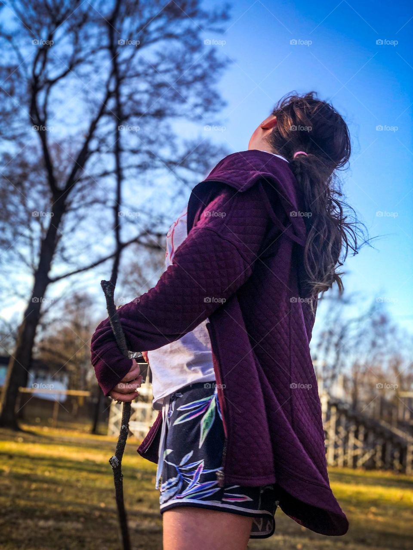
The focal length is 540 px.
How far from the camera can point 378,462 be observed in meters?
17.0

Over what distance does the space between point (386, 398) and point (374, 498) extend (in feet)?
49.3

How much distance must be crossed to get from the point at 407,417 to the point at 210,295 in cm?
2017

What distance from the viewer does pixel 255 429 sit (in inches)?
42.7

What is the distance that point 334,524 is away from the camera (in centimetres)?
115

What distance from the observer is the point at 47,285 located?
1058 centimetres

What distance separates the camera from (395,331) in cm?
2111

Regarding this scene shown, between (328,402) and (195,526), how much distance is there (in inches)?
656

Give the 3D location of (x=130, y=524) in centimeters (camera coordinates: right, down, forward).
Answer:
(-63, 206, 443)

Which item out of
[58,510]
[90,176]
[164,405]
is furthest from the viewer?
[90,176]

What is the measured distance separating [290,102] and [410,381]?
82.7 feet

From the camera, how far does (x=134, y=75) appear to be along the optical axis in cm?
823

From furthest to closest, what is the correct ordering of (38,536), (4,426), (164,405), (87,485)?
(4,426) → (87,485) → (38,536) → (164,405)

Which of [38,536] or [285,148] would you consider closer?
[285,148]

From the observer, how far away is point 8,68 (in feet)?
28.1

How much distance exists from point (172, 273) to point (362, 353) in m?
22.9

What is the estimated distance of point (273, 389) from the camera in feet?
3.82

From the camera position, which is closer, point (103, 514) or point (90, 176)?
point (103, 514)

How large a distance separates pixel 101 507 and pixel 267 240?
14.3 feet

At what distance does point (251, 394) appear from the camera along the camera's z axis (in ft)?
3.62

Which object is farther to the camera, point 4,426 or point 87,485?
point 4,426

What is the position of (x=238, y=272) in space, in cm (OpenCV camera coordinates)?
(7, -1, 115)

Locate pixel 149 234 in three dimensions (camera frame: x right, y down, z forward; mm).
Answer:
(-980, -697, 9289)
